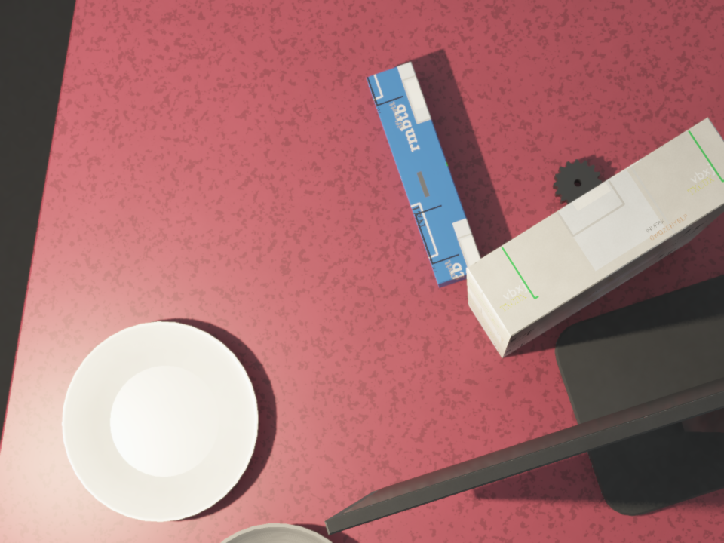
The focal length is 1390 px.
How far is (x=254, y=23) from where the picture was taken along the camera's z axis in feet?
4.108

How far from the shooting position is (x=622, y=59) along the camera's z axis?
4.007 ft

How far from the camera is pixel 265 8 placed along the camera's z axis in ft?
4.111

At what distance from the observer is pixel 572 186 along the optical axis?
1.197 metres

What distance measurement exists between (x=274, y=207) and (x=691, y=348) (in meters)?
0.381

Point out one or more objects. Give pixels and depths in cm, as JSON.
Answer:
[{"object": "gear", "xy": [574, 176], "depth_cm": 119.8}]

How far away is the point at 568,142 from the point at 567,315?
16.3 cm

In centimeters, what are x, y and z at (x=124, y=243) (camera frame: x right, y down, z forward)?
(-21.2, -2.5, 123.9)

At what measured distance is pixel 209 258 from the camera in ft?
4.041

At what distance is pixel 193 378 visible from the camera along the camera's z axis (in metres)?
1.217

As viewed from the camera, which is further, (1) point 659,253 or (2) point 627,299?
(2) point 627,299

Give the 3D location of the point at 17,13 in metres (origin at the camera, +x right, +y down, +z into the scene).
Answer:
(-0.476, -0.356, 1.923)

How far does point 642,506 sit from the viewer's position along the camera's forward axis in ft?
3.831

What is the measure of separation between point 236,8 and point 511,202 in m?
0.304

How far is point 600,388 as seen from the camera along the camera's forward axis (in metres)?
1.181

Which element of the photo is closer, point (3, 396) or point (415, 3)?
point (415, 3)

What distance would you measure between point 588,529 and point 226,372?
13.24 inches

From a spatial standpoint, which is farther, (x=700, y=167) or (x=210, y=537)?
(x=210, y=537)
